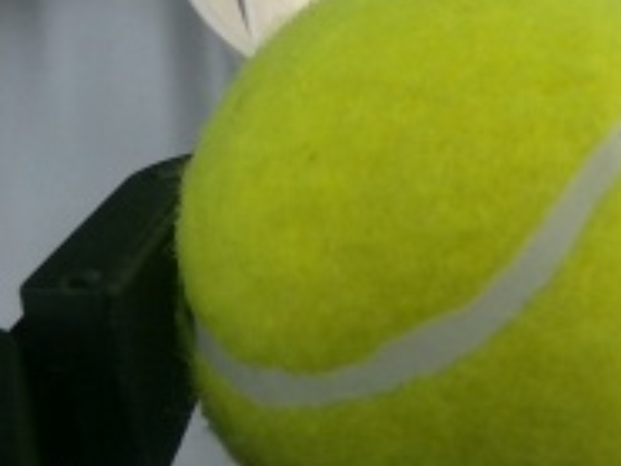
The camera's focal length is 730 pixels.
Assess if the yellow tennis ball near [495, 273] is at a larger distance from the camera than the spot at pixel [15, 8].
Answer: no
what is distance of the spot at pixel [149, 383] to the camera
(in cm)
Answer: 8.1 cm
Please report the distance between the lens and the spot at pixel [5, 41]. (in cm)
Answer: 32.1 cm
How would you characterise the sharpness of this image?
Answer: The image is somewhat soft and blurry, with little fine detail.
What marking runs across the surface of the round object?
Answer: A curved, pale grey-white line runs across its surface.
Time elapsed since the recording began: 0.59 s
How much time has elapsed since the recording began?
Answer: The elapsed time since the recording began is 0.59 s.
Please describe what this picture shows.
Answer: The picture shows a close-up of a yellow-green tennis ball beside a dark, angular object, with a pale item partly visible behind it at the top and a blurred grey background.
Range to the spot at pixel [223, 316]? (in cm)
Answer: 6.8 cm
